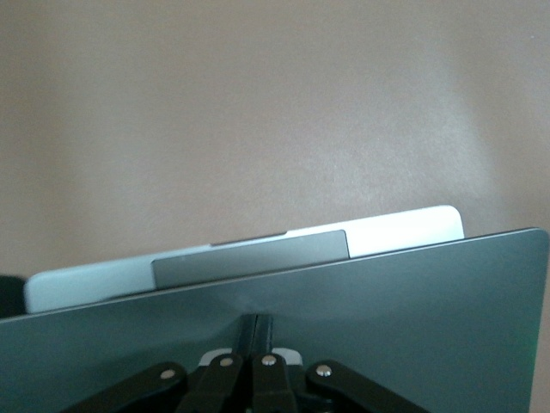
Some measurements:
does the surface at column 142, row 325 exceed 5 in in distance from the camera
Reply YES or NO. YES
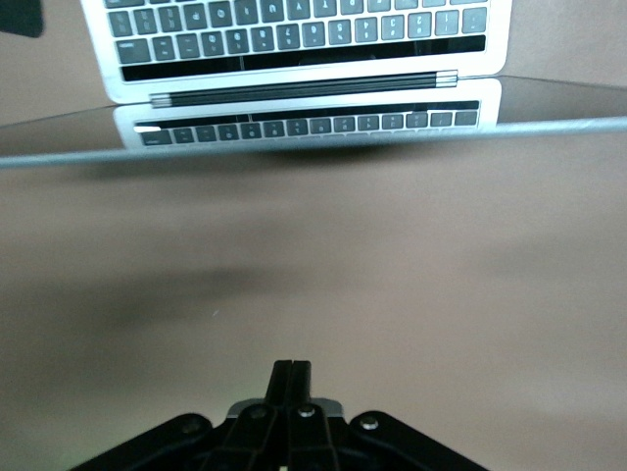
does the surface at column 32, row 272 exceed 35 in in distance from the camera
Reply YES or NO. NO
